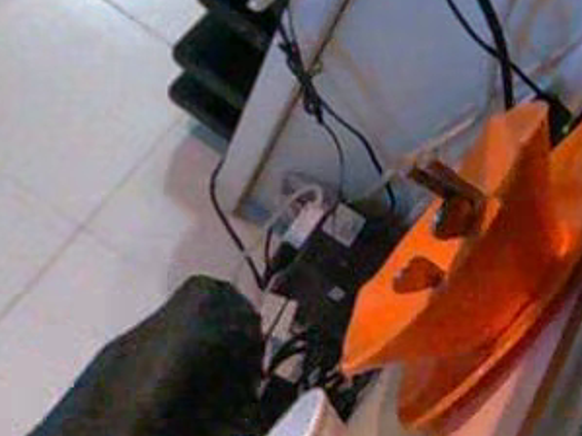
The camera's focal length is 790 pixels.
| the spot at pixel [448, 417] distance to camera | 39 centimeters. |
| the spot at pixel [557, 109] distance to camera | 55 centimeters. |
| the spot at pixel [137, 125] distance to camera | 98 centimeters. |
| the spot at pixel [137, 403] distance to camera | 7 centimeters. |
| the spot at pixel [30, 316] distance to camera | 87 centimeters. |
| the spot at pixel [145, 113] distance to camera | 99 centimeters. |
